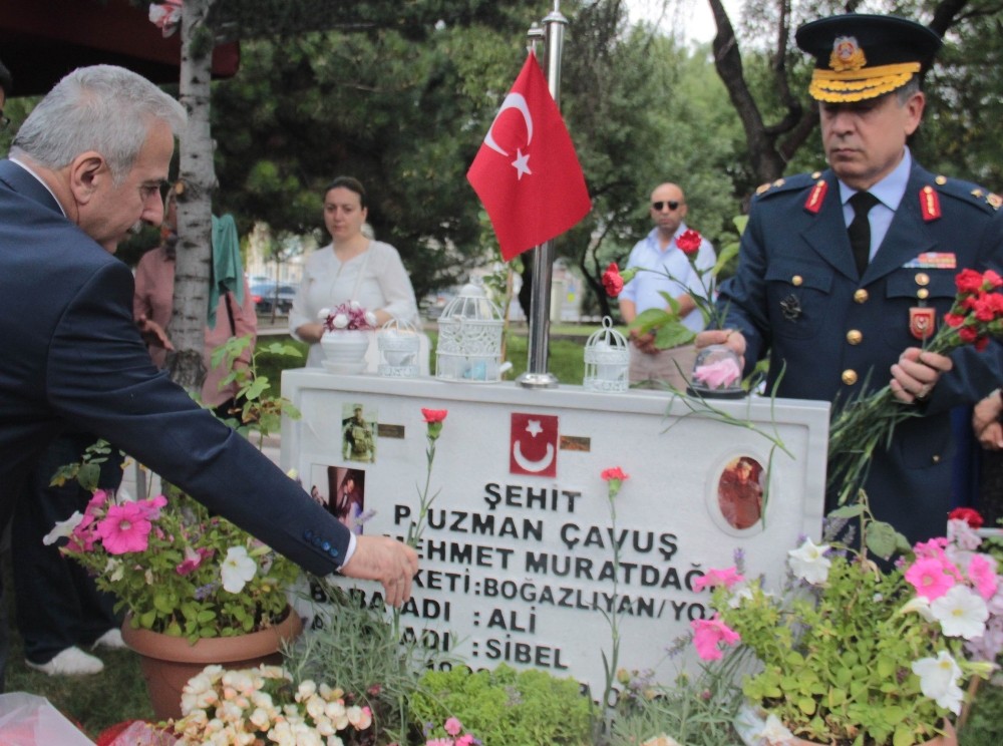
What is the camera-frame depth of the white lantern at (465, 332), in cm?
220.3
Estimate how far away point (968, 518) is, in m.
2.532
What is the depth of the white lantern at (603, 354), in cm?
211.5
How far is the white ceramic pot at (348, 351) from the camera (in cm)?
236.3
